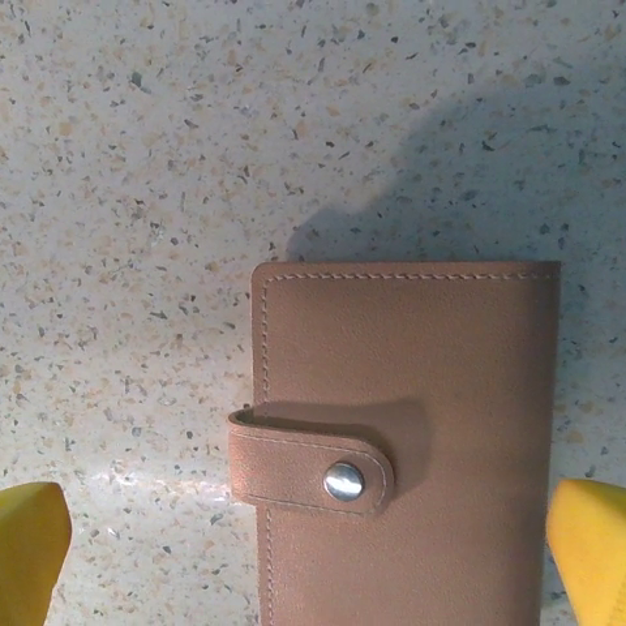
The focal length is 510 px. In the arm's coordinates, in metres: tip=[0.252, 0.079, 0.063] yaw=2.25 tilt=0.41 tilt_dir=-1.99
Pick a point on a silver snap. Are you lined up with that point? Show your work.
Silver snap: at (342, 481)
Where the gripper would land: (331, 449)
Gap right in the picture ≈ 0.003 m
Gap up in the picture ≈ -0.008 m
Picture right, in the arm's axes = (cos(yaw), sin(yaw)) = (cos(2.25), sin(2.25)) = (-0.628, 0.778)
Picture up, in the arm's axes = (-sin(yaw), cos(yaw)) = (-0.778, -0.628)
Move = gap right × picture right + gap up × picture up = 0.003 × (-0.628, 0.778) + (-0.008) × (-0.778, -0.628) = (0.004, 0.007) m
Target = tip + move = (0.252, 0.079) + (0.004, 0.007) = (0.256, 0.086) m
Length of the move = √(0.004² + 0.007²) = 0.008 m
Lined up (within 0.02 m)? 0.008 < 0.02, so yes
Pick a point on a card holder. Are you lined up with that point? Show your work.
Card holder: at (389, 450)
Where the gripper would land: (331, 449)
Gap right in the picture ≈ 0.014 m
Gap up in the picture ≈ -0.001 m
Picture right, in the arm's axes = (cos(yaw), sin(yaw)) = (cos(2.25), sin(2.25)) = (-0.628, 0.778)
Picture up, in the arm's axes = (-sin(yaw), cos(yaw)) = (-0.778, -0.628)
Move = gap right × picture right + gap up × picture up = 0.014 × (-0.628, 0.778) + (-0.001) × (-0.778, -0.628) = (-0.008, 0.012) m
Target = tip + move = (0.252, 0.079) + (-0.008, 0.012) = (0.244, 0.091) m
Length of the move = √((-0.008)² + 0.012²) = 0.014 m
Lined up (within 0.02 m)? 0.014 < 0.02, so yes
